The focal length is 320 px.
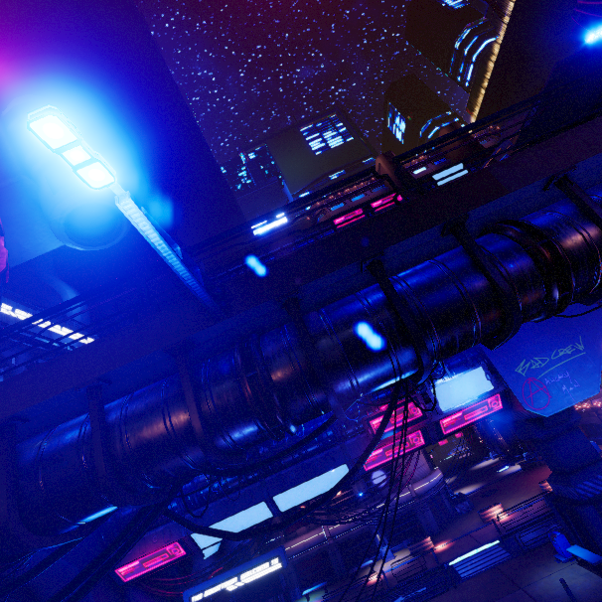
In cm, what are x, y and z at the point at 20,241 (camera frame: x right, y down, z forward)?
(-2577, -546, 2951)

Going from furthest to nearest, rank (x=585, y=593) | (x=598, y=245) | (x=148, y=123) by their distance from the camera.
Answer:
1. (x=148, y=123)
2. (x=585, y=593)
3. (x=598, y=245)

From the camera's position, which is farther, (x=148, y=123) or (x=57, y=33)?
(x=148, y=123)

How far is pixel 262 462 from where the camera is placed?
599 centimetres

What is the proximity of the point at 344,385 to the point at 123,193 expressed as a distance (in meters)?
3.90

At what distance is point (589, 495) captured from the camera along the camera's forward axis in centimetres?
1750

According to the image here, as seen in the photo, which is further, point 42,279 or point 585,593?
point 42,279

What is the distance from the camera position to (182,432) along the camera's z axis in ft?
16.1

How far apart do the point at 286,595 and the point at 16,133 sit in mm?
51304

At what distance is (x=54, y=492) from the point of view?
490 centimetres

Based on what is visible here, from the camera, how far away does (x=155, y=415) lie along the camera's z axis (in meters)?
5.01

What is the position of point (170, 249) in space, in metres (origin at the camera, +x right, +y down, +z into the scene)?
(-1.59, -0.63, 3.90)

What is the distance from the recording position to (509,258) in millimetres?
5010

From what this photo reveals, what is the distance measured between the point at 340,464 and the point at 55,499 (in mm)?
15674

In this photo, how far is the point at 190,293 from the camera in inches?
1897

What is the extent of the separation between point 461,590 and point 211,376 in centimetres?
2588

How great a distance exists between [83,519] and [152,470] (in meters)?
1.50

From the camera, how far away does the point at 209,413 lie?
16.1 ft

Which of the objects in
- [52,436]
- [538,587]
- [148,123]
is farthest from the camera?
[148,123]

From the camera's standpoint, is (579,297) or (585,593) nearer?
(579,297)

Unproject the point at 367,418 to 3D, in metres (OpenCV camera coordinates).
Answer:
(3.81, 6.73, 18.26)

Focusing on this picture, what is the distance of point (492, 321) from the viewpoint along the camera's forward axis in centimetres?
502

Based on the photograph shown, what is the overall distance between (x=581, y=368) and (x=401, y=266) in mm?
18305
